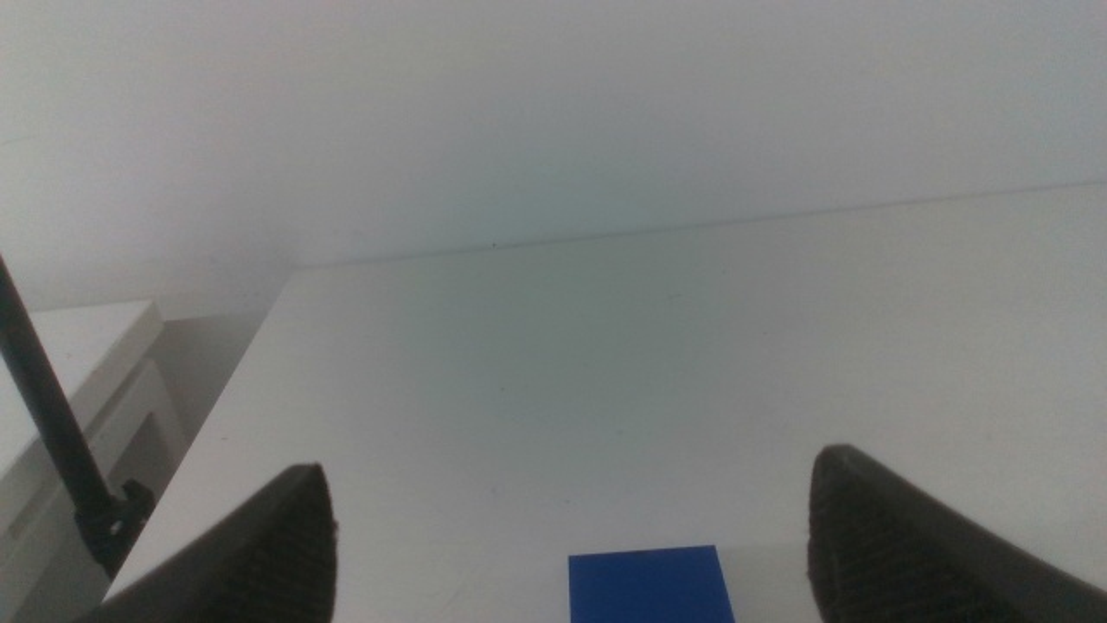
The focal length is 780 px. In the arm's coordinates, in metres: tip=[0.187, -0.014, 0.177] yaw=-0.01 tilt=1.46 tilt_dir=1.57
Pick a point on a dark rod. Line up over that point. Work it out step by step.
Dark rod: at (25, 355)
Going straight down, the gripper lands: below the image
Gap right in the image ≈ -0.304 m
Gap up in the image ≈ 0.282 m
Image right, in the arm's axes = (cos(yaw), sin(yaw)) = (cos(-0.01), sin(-0.01)) = (1.000, -0.010)
Image up, in the arm's axes = (-sin(yaw), cos(yaw)) = (0.010, 1.000)
Move = gap right × image right + gap up × image up = -0.304 × (1.000, -0.010) + 0.282 × (0.010, 1.000) = (-0.301, 0.285) m
Target = tip + move = (0.187, -0.014) + (-0.301, 0.285) = (-0.114, 0.271) m
Length of the move = √((-0.301)² + 0.285²) = 0.415 m
Already lined up (within 0.02 m)? 0.415 ≥ 0.02, so no
